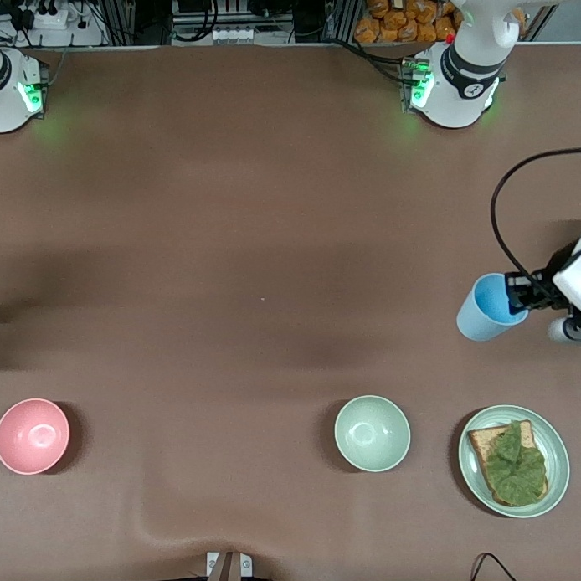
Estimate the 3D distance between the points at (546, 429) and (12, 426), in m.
0.98
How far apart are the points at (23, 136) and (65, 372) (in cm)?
57.8
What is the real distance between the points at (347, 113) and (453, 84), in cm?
23.2
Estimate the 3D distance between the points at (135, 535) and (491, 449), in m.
0.65
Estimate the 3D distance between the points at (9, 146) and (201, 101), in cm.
45.2
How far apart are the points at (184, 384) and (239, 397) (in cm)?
10.9
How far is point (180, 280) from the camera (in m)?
1.14
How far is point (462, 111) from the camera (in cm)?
121.2
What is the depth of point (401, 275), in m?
1.14
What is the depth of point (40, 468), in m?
1.01
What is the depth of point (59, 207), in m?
1.21
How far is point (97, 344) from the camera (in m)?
1.10
